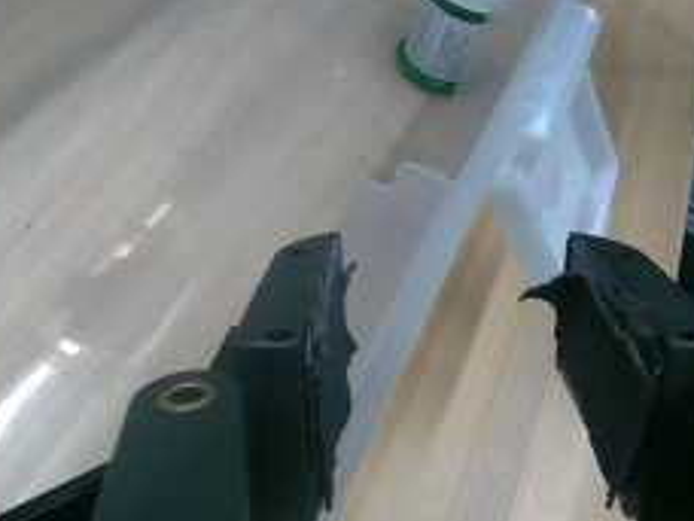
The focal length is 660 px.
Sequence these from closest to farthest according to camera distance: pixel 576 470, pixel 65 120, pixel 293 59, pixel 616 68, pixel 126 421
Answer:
pixel 126 421 → pixel 576 470 → pixel 65 120 → pixel 293 59 → pixel 616 68

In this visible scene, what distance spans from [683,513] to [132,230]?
0.634ft

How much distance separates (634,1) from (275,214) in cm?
29.5

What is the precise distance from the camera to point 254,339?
8.1 cm

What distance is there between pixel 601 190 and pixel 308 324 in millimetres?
146

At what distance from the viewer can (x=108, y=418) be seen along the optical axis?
189mm

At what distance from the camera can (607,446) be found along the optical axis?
8.7 centimetres

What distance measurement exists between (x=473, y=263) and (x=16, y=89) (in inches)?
7.08

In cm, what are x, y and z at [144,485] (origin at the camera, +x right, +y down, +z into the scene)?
(-1.9, 2.1, 6.2)

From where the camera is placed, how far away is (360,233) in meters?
0.13

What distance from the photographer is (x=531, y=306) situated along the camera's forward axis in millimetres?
244

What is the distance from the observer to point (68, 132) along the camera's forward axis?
0.816 ft

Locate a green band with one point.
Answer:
(455, 13)

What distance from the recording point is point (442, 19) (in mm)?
279

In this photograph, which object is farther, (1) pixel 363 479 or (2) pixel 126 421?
(1) pixel 363 479

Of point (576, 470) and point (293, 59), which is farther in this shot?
point (293, 59)

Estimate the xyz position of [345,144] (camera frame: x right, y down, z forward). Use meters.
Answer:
(0.000, -0.047, 0.273)

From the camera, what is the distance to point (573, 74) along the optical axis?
0.506 ft
